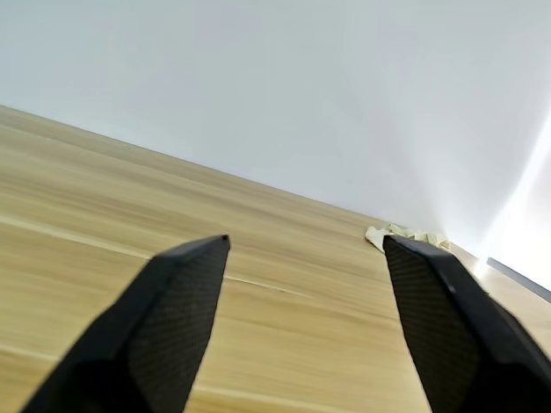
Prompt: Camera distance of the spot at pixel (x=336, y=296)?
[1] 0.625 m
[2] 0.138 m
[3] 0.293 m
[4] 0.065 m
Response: 3

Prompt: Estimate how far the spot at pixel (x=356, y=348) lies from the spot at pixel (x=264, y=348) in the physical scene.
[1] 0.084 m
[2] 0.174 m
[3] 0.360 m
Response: 1

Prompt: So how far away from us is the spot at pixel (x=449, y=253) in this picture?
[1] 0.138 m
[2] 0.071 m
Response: 2

